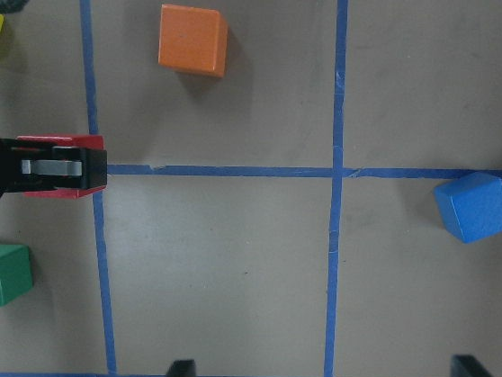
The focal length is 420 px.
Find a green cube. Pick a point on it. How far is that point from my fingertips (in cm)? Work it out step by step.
Where the fingertips would meet: pixel (320, 366), depth: about 16.0 cm
Green cube: pixel (14, 256), depth: about 42.3 cm
Ahead = object depth - fingertip depth = 42.3 - 16.0 = 26.3 cm
Right of the fingertips: about -29.0 cm
Down from the fingertips: about -1.6 cm
Distance = sqrt(ahead^2 + right^2 + down^2) = sqrt(26.3^2 + (-29.0)^2 + (-1.6)^2) = 39.2 cm
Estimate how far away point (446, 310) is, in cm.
45.5
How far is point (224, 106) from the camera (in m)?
0.410
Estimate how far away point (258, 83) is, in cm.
40.5
